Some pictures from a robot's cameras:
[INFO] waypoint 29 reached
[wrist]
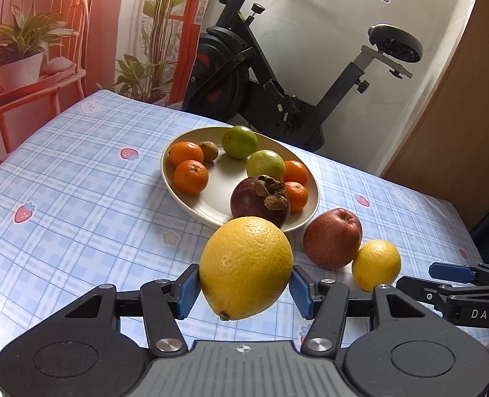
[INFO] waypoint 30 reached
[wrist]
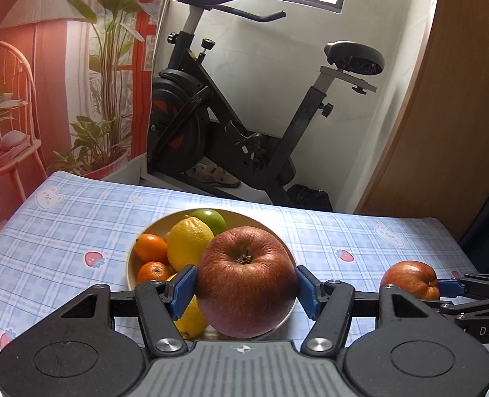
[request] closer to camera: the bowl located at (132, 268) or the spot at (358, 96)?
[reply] The bowl located at (132, 268).
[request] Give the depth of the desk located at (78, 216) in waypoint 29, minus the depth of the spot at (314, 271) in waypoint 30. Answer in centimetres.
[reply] -10.0 centimetres.
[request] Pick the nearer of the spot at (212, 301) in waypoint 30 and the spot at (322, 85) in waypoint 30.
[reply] The spot at (212, 301) in waypoint 30.
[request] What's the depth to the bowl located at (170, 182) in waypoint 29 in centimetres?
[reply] Approx. 26.0 centimetres.
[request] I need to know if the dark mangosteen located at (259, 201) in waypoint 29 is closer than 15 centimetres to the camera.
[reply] No.
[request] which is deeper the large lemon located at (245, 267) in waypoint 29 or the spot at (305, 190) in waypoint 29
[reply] The spot at (305, 190) in waypoint 29.
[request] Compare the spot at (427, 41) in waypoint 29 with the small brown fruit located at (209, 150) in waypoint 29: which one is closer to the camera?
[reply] The small brown fruit located at (209, 150) in waypoint 29.
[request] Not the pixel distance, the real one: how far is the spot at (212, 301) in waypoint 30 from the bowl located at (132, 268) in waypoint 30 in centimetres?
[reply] Approx. 16.5 centimetres.
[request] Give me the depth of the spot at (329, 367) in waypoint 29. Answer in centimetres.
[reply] Approx. 4.9 centimetres.
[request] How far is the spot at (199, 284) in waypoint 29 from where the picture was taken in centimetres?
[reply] Approx. 12.5 centimetres.
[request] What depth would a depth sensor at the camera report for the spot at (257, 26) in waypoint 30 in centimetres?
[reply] Approx. 99.9 centimetres.
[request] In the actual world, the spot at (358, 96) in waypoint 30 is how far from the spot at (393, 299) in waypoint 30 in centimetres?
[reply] Approx. 112.7 centimetres.
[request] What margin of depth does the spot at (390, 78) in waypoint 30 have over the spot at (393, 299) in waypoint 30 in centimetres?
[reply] Approx. 70.0 centimetres.
